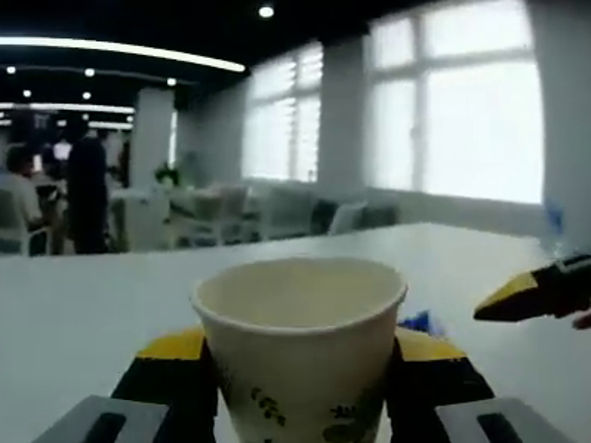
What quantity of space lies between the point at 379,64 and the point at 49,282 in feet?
10.16

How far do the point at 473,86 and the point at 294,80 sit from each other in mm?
2310

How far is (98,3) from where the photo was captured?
7.677 feet

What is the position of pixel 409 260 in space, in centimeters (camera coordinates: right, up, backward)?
(40.4, -14.1, -106.4)

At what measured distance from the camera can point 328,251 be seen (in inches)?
46.27

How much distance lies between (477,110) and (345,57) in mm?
1606

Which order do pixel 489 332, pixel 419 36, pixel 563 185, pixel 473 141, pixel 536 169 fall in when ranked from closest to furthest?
pixel 489 332, pixel 563 185, pixel 536 169, pixel 473 141, pixel 419 36

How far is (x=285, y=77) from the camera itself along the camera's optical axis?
3.84 meters

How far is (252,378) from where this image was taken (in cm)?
7.9

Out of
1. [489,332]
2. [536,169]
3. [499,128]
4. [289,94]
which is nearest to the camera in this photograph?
[489,332]

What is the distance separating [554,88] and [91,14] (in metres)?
4.64

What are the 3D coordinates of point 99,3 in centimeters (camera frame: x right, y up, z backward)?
(-219.6, 234.9, -234.1)

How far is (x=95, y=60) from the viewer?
3.75 metres

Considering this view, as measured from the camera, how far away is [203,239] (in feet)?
9.11

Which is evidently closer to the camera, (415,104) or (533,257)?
(533,257)

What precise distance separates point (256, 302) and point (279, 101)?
13.700 ft

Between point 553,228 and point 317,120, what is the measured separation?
108.41 inches

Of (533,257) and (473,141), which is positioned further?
(473,141)

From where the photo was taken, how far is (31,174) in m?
2.21

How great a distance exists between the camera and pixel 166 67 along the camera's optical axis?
4525 mm

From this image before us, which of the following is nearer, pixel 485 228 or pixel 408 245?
pixel 408 245

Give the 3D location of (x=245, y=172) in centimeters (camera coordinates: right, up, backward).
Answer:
(-75.0, 72.3, -460.6)

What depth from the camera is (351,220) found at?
1633mm
